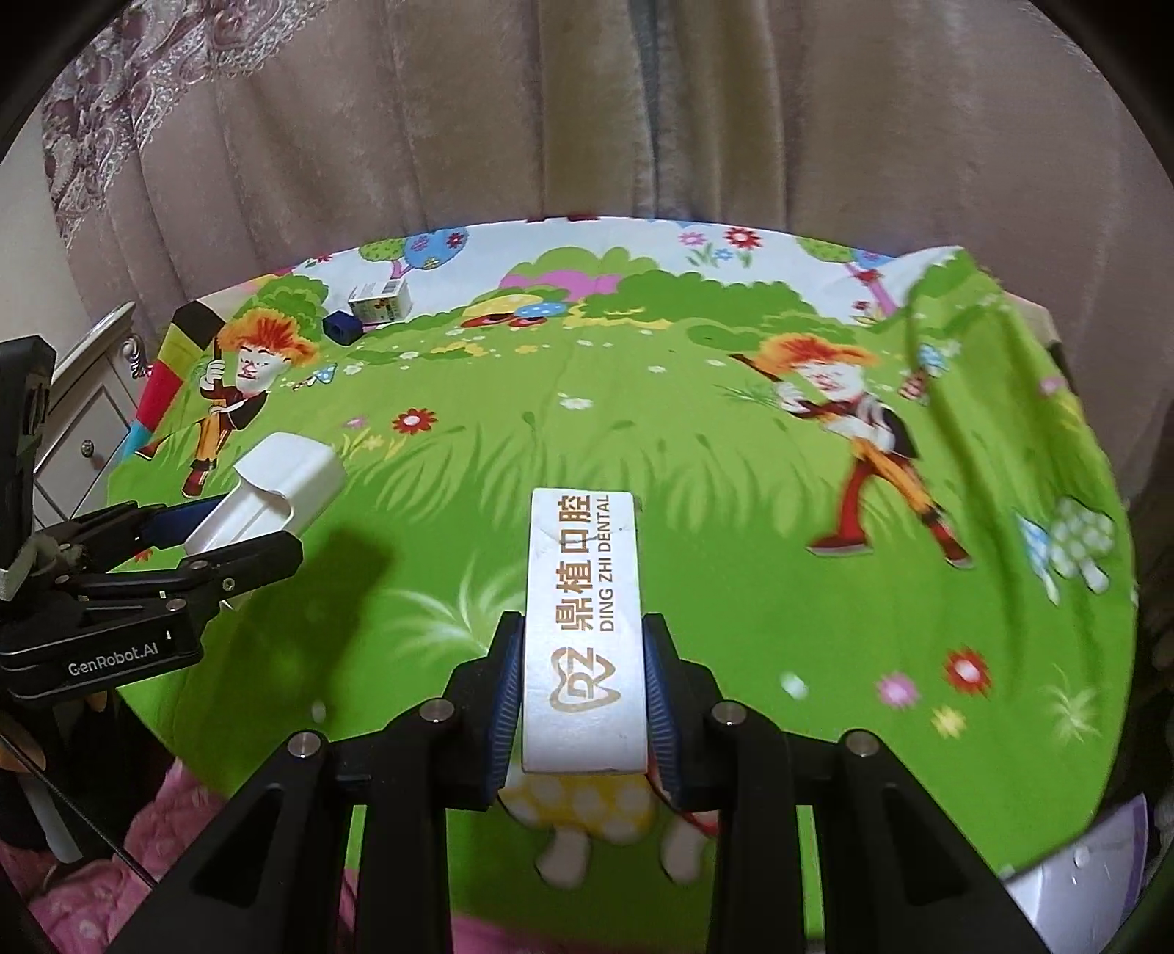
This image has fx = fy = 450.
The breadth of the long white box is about 29 mm.
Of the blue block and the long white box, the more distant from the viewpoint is the blue block.
